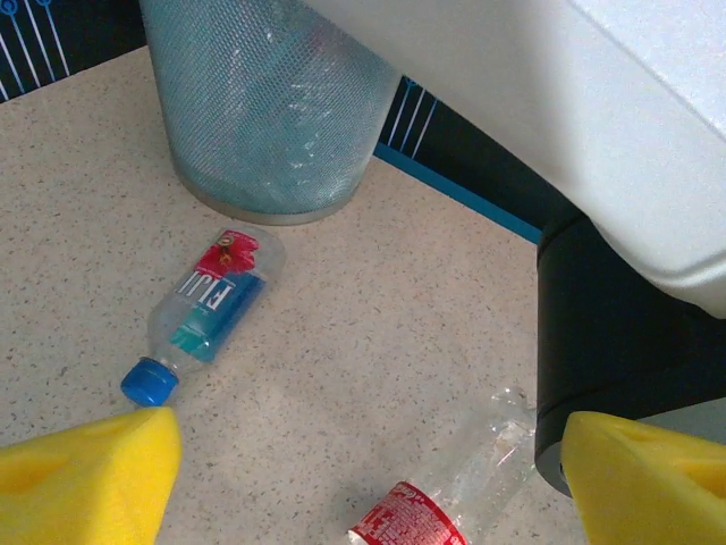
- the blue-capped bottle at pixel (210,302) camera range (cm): 32.1
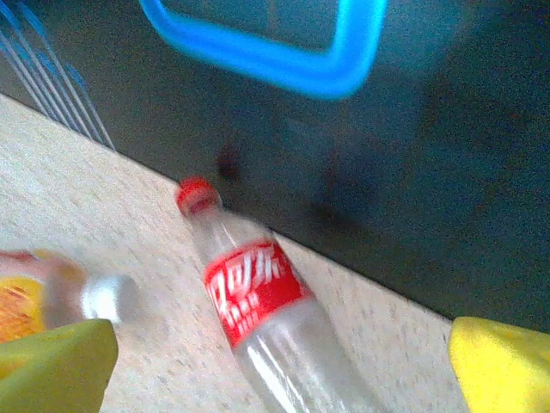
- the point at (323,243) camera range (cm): 25.2
